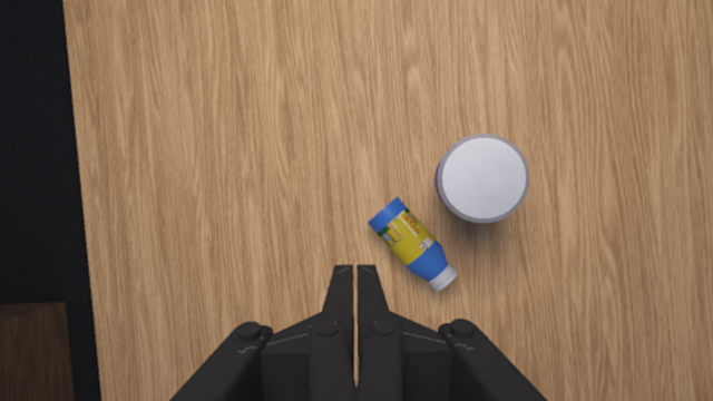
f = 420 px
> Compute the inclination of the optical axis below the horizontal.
Around 81°.
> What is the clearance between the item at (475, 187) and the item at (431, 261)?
Around 0.030 m.
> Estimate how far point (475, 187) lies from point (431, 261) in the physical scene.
Around 0.106 m.
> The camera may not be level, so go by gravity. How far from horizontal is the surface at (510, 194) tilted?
Around 0°.
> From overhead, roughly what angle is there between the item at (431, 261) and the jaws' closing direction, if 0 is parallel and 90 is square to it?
Around 49°.
